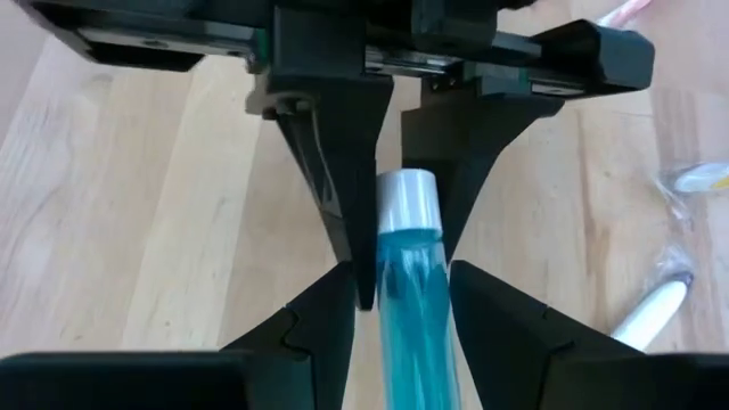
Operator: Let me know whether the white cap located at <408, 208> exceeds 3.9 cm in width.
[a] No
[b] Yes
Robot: a
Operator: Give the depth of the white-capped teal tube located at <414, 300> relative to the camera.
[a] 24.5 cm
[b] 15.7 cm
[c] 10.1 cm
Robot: c
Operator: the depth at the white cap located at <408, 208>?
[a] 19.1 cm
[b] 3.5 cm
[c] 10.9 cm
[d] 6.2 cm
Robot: c
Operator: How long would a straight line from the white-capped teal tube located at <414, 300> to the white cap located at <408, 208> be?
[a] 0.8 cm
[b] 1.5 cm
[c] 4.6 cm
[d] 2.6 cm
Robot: d
